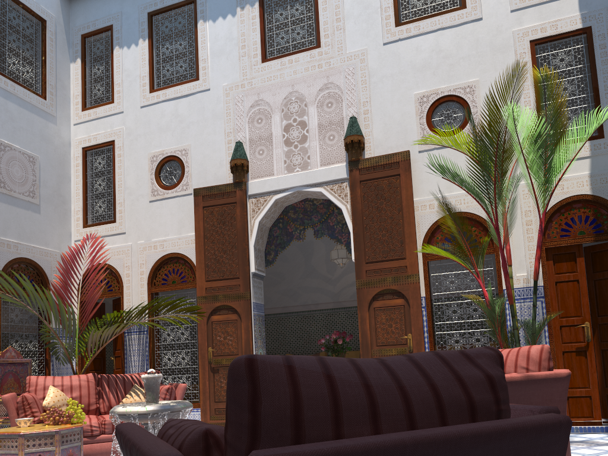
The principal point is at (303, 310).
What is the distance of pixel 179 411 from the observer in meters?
2.59

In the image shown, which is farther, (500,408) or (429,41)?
(429,41)

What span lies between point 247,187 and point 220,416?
7.59 feet

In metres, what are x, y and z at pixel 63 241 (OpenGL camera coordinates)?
(-2.75, 0.79, -5.94)

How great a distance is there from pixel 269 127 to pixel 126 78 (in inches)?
78.7

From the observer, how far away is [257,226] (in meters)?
5.24

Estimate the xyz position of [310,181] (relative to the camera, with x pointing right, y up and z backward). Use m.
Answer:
(0.07, 1.25, -5.07)

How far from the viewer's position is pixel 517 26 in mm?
4532

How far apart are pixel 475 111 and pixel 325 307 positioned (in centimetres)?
347

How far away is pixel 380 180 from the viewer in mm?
4778

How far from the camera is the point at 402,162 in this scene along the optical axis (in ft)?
15.5

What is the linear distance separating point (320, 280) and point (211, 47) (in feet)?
10.7

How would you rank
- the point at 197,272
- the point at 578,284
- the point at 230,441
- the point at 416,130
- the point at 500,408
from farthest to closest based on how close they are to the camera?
the point at 197,272 → the point at 416,130 → the point at 578,284 → the point at 500,408 → the point at 230,441

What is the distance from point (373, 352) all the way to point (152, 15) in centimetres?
461

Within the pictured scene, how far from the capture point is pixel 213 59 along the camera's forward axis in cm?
559

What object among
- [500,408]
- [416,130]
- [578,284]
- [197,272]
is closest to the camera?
[500,408]

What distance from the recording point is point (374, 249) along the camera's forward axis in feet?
15.6

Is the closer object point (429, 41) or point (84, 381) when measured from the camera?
point (84, 381)

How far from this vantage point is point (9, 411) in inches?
149

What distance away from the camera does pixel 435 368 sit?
0.92m

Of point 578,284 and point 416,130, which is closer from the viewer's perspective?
point 578,284

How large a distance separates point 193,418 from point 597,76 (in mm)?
4775

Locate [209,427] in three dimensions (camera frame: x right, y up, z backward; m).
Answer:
(-0.18, -0.23, -1.01)
